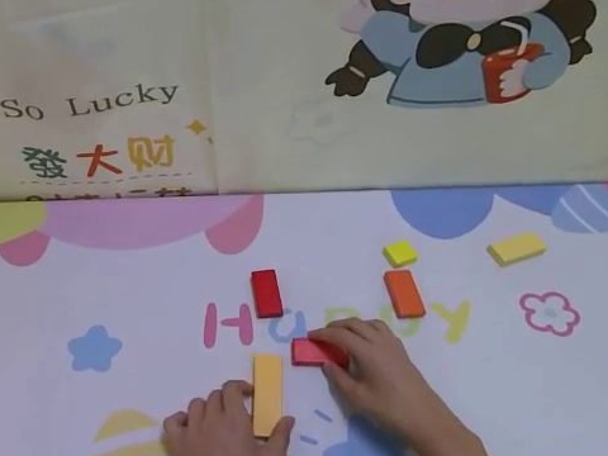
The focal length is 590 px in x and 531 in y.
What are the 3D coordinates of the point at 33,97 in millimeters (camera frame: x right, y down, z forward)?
(-308, -163, 616)

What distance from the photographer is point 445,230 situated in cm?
78.4

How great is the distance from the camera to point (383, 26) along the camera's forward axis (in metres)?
0.625

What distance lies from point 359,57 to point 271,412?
43.1 centimetres

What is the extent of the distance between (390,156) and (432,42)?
0.187 m

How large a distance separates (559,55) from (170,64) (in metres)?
0.435

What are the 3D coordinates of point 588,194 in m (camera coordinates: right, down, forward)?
(0.365, -0.056, 0.843)

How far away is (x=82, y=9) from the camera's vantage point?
0.538 meters

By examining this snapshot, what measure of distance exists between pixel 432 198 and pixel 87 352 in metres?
0.490

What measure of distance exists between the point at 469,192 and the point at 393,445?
1.249 feet

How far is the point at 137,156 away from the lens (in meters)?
0.738

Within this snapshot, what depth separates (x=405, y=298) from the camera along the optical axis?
2.382ft

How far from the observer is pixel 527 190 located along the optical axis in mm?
840

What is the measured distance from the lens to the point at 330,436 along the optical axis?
0.640 m

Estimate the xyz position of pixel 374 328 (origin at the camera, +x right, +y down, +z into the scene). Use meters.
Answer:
(0.069, 0.113, 0.658)

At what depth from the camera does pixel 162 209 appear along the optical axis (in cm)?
79.1

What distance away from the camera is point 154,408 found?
0.633 meters

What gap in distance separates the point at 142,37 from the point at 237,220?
0.988 ft
